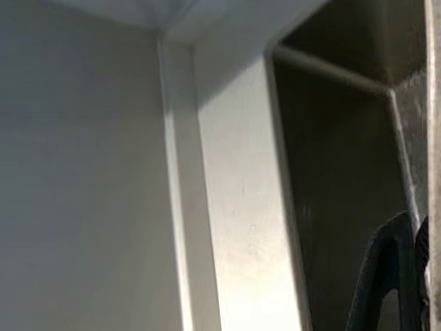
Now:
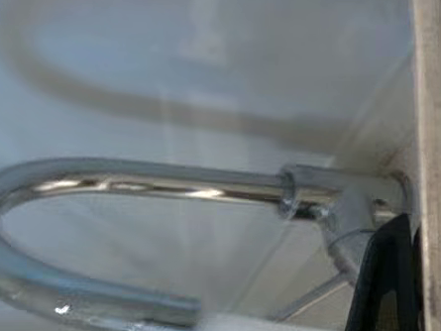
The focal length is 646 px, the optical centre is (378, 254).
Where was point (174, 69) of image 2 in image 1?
out of view
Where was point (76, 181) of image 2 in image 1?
out of view
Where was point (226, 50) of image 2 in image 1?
out of view
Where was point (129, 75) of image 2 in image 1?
out of view
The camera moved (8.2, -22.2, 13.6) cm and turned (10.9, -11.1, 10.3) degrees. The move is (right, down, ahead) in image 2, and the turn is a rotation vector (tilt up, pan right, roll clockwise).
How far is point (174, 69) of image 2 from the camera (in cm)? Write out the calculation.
Match in image 1: out of view, so can't triangulate
Depth ~ 46.8 cm
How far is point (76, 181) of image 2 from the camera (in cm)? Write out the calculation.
Match in image 1: out of view, so can't triangulate
Depth ~ 37.5 cm
